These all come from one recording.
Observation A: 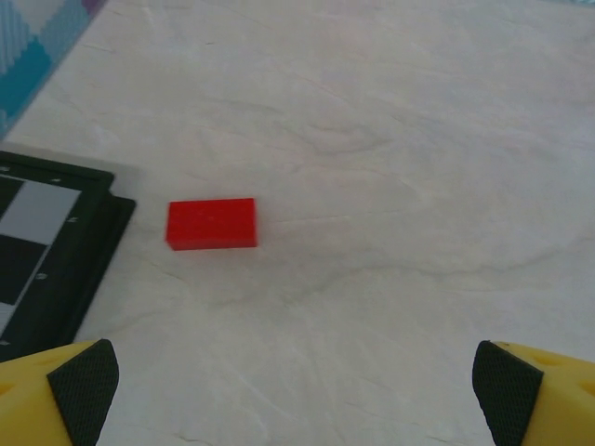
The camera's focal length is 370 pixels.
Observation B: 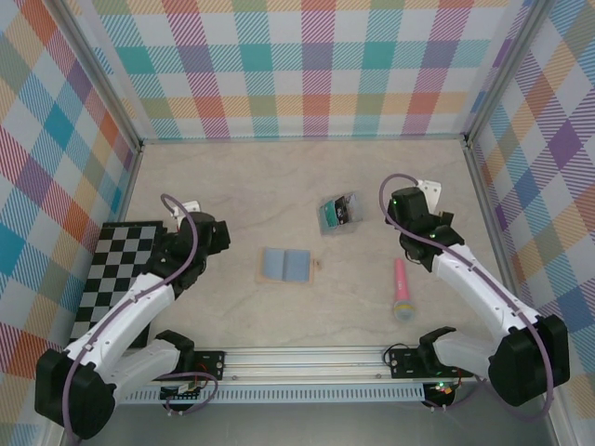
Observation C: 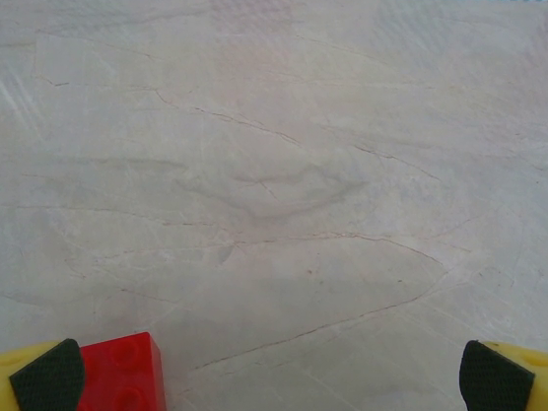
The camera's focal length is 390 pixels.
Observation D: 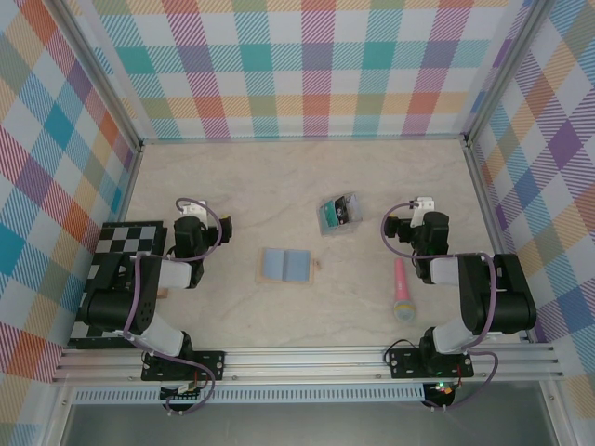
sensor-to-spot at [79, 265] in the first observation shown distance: 0.24m
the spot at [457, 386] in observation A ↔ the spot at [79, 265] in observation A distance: 0.26m
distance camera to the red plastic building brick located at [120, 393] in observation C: 0.12m
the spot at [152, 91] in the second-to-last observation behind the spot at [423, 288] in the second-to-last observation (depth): 0.09m
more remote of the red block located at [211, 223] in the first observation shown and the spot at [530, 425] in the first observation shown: The red block located at [211, 223] in the first observation shown
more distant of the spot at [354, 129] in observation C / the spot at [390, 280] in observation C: The spot at [354, 129] in observation C
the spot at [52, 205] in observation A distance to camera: 0.24m
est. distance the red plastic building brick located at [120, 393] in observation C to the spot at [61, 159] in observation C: 0.15m
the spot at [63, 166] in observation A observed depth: 0.26m
